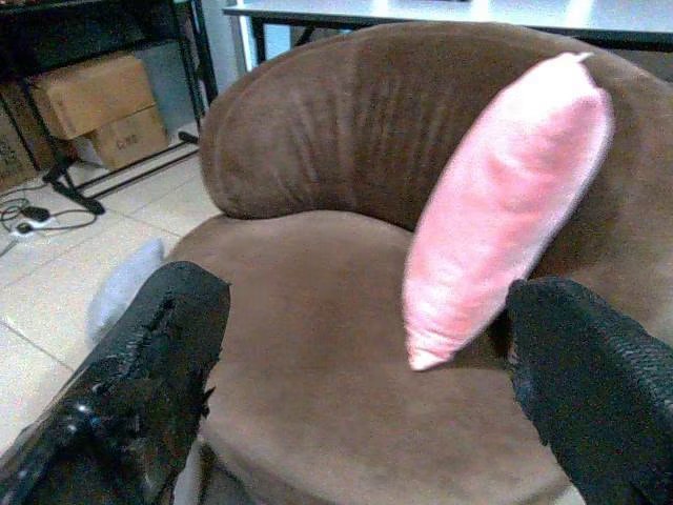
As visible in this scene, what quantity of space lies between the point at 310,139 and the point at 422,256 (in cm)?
41.1

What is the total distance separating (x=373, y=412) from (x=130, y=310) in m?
0.490

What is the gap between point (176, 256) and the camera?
0.827 m

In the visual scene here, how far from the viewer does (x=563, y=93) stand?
15.44 inches

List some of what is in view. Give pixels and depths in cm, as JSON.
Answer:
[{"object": "pink pillow", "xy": [505, 210], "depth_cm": 44.5}]

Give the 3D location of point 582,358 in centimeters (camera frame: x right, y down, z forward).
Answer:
(4.4, 2.0, 7.7)

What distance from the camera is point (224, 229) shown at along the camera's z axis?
869 mm

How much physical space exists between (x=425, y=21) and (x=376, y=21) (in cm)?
13.8

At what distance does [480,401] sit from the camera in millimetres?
542

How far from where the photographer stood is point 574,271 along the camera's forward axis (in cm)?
47.7

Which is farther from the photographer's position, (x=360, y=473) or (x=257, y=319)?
(x=257, y=319)

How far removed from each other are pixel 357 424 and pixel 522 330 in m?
0.451

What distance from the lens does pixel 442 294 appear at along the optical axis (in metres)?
0.522

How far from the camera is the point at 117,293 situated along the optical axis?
762 mm

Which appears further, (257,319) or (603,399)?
(257,319)

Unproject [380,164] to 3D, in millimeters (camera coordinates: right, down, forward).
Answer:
(83, -168, 847)

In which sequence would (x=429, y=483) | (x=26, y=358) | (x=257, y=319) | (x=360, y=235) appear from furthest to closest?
(x=26, y=358), (x=360, y=235), (x=257, y=319), (x=429, y=483)

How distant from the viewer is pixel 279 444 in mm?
498
